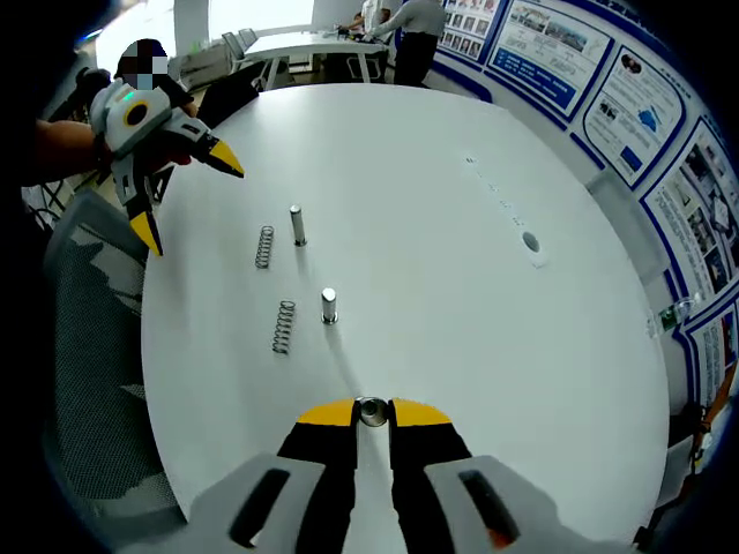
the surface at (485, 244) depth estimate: 0.327 m.
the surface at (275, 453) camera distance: 0.175 m.
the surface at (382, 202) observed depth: 0.329 m.
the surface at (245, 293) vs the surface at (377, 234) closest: The surface at (245, 293).
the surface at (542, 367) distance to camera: 0.254 m.
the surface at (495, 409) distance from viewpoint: 0.224 m.
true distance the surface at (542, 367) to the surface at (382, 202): 0.317 m.
